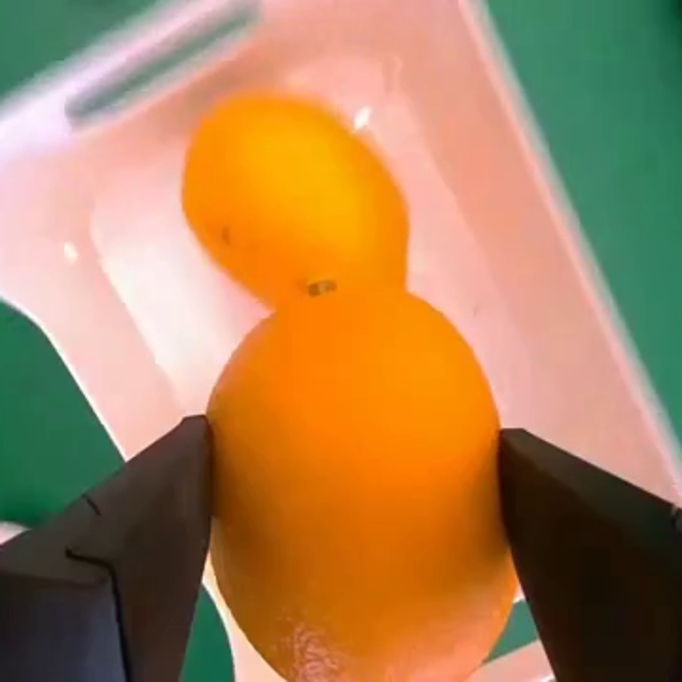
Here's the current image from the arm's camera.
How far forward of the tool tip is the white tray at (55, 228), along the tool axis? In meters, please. 0.117 m in the pointing direction.
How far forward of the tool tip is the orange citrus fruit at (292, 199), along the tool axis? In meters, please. 0.066 m in the pointing direction.
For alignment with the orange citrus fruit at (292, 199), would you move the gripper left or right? Left, as far as I can tell.
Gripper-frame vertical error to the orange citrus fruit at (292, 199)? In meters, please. Shift 0.034 m up.
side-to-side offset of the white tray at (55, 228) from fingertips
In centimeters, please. Approximately 9.9 cm to the left.
